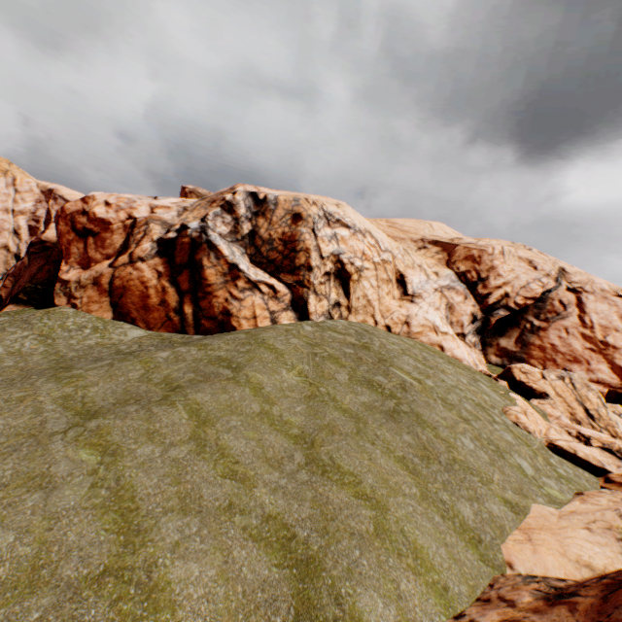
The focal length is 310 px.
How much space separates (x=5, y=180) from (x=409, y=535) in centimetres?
7517

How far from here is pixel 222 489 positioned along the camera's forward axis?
9.38 m

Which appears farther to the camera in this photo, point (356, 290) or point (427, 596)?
point (356, 290)

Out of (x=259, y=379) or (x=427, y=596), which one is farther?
(x=259, y=379)

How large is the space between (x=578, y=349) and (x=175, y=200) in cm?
4711

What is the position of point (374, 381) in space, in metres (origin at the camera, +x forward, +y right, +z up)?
(17.75, 3.63, -4.02)

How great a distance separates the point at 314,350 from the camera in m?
20.2

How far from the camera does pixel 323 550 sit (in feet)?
26.3

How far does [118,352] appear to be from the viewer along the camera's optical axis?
20.2 meters

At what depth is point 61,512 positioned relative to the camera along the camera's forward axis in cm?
785

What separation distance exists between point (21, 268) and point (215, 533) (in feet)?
135

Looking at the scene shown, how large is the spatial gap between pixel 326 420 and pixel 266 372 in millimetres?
4348

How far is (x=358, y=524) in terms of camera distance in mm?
8930

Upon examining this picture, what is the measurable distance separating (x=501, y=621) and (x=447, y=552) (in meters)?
2.59

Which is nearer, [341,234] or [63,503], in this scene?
[63,503]

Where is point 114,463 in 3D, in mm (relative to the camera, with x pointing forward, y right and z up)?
(9594, -6071, -4692)

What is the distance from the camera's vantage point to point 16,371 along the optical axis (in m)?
16.8

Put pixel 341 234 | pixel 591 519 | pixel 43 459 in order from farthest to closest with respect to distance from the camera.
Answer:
pixel 341 234, pixel 591 519, pixel 43 459

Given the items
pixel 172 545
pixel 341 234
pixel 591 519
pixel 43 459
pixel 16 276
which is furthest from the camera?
pixel 16 276

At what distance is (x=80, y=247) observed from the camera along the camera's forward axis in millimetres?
28781

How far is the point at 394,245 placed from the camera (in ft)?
113

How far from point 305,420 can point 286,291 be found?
13206 millimetres

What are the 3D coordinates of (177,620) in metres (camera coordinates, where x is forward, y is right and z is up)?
(6.19, -2.66, -6.16)
